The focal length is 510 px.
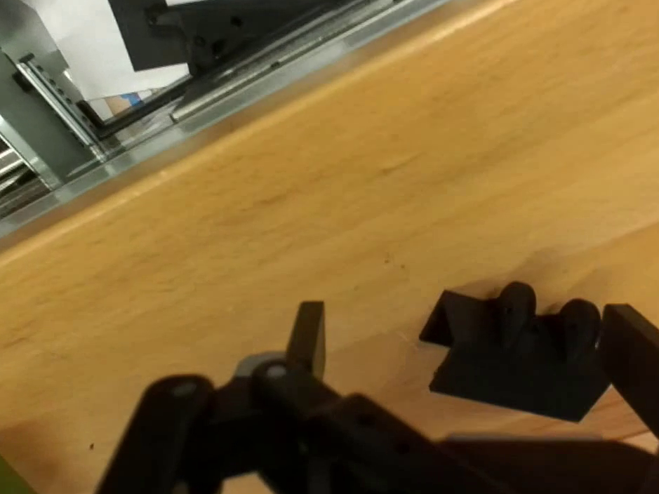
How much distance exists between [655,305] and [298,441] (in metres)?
0.205

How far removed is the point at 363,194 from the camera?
0.206m

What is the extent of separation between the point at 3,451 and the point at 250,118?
23.8 centimetres

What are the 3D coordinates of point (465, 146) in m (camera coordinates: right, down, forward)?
(0.052, -0.039, 0.195)

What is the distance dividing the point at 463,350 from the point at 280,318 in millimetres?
85

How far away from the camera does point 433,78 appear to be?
0.183 meters

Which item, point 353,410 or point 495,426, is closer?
point 353,410

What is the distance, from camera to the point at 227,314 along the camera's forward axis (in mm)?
240

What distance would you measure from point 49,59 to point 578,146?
15.52 inches

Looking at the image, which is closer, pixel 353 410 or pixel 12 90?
pixel 353 410

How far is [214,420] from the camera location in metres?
0.109

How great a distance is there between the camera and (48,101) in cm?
41.1

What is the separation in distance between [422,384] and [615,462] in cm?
17.8

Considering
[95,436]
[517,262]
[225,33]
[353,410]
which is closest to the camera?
[353,410]

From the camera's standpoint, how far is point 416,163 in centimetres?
19.9

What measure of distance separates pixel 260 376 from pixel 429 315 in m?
0.138

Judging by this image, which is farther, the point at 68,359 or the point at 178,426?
the point at 68,359

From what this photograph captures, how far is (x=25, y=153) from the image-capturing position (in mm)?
391

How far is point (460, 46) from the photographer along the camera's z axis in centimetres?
17.7

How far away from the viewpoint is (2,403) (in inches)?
10.79

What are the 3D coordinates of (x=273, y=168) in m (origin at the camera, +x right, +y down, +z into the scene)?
(-0.021, -0.031, 0.202)

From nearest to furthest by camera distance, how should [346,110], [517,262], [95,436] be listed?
[346,110] < [517,262] < [95,436]

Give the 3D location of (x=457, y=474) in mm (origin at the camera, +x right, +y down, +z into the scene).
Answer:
(19, 33, 74)
